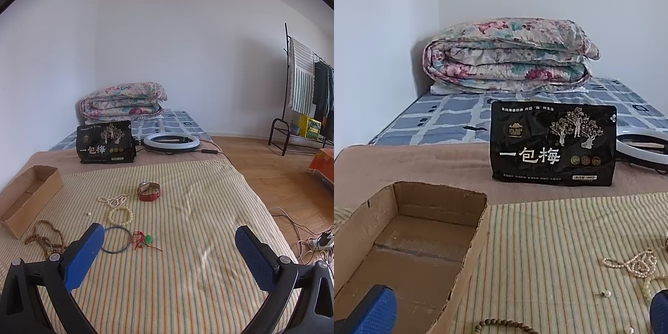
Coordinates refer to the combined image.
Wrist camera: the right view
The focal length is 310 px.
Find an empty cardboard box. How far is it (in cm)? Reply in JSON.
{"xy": [400, 257], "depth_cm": 39.7}
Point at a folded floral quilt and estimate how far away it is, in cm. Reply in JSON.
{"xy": [509, 55], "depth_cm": 118.0}
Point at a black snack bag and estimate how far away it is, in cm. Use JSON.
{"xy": [553, 145], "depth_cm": 56.3}
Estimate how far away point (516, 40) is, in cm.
111.6
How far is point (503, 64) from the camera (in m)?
1.20
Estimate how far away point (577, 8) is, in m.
1.46
